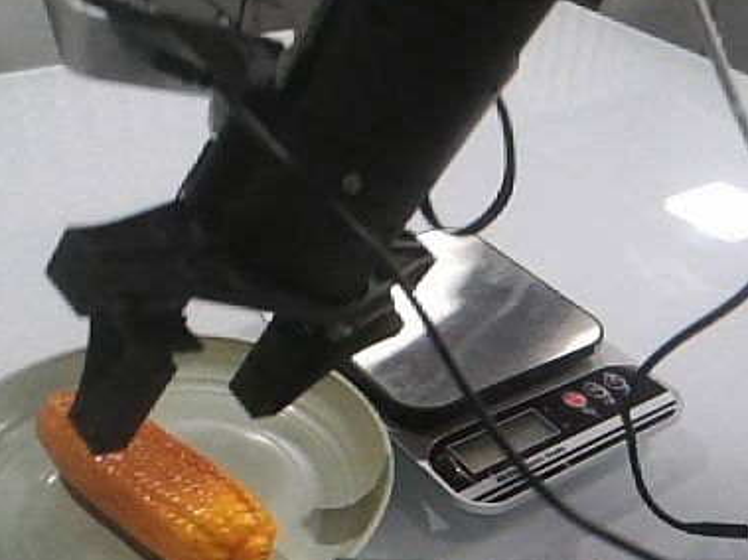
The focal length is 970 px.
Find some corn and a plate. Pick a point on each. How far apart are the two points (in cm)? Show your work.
Corn: at (160, 491), depth ≈ 38.4 cm
Plate: at (6, 545), depth ≈ 40.3 cm
Offset in the image plane ≈ 7.3 cm
Depth offset = 40.3 − 38.4 = 1.9 cm
Total distance = √(offset in the image plane² + depth offset²) = √(7.3² + 1.9²) = 7.5 cm
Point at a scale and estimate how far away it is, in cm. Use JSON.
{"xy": [555, 387], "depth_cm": 49.3}
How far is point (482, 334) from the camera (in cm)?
50.3
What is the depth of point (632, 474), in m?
0.49
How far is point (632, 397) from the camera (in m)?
0.49
